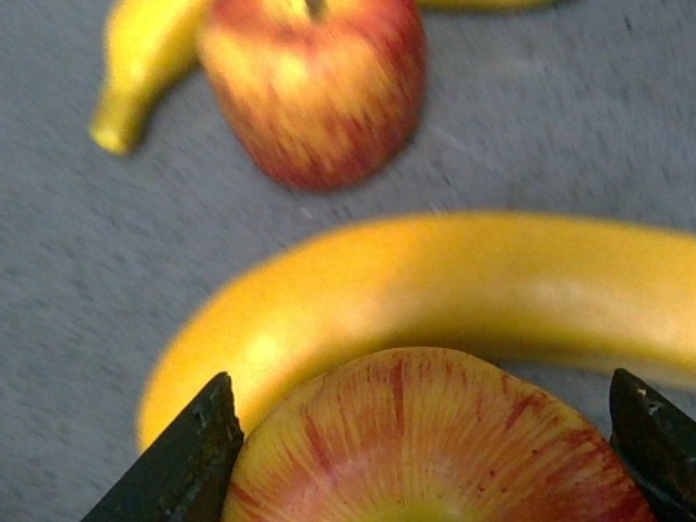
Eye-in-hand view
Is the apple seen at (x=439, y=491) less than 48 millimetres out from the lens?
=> no
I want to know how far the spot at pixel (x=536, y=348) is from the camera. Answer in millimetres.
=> 153 millimetres
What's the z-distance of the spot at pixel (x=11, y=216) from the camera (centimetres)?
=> 24.3 centimetres
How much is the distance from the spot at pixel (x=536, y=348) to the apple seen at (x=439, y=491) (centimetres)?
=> 8.5 centimetres
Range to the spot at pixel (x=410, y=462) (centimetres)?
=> 7.7 centimetres
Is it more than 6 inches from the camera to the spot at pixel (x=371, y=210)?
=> yes
